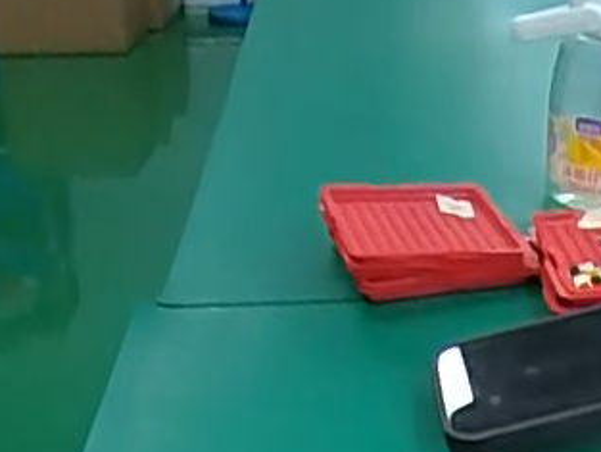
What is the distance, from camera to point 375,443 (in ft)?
1.602

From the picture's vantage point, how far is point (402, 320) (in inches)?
22.31

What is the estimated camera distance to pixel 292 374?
1.744 feet

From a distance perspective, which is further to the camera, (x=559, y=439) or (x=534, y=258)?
(x=534, y=258)

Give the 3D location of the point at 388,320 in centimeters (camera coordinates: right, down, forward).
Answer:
(4.5, 4.8, 56.6)

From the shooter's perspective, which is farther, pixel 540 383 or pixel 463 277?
pixel 463 277

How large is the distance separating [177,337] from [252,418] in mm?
72

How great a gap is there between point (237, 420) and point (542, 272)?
0.187 meters

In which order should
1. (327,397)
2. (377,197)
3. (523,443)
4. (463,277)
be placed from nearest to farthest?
(523,443)
(327,397)
(463,277)
(377,197)

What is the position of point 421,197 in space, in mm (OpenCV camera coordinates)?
(71, -17, 650)

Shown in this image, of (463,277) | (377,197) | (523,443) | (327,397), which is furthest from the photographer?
(377,197)

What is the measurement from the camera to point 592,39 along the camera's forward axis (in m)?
0.669

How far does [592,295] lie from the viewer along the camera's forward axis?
558mm

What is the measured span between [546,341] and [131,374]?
19.9 cm

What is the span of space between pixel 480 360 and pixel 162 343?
0.162 m

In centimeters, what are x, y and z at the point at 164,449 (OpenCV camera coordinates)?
(-6.1, 10.1, 51.5)

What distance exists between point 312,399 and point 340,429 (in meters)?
0.025

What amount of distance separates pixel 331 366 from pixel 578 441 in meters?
0.129

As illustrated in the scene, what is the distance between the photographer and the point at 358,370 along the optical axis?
52.7 cm

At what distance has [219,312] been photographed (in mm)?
586

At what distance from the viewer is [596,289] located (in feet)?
1.832

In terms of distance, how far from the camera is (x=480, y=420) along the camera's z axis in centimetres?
45.7

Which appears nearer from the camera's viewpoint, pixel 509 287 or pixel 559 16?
pixel 509 287
